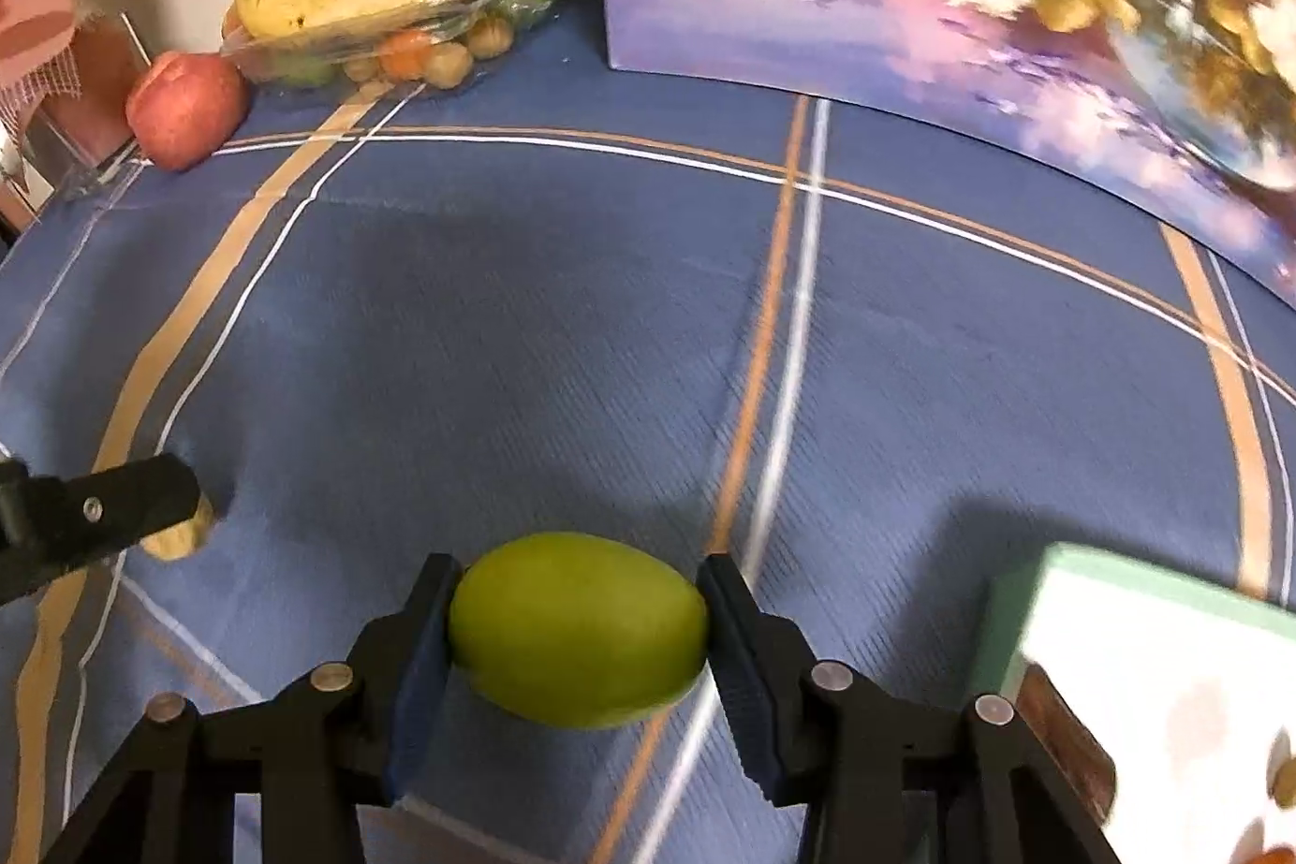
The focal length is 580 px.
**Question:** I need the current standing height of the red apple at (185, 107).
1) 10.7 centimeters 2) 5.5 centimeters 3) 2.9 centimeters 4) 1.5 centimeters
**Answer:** 2

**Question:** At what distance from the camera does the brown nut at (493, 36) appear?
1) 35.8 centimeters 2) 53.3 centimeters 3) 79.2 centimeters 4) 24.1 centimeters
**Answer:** 4

